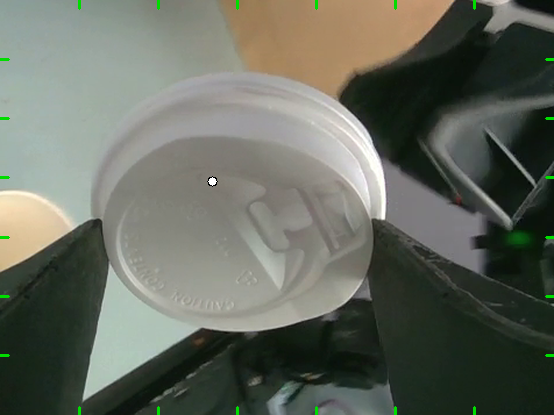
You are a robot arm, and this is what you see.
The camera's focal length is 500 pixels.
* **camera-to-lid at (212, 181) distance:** 12.9 cm
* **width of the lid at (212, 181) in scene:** 7.7 cm
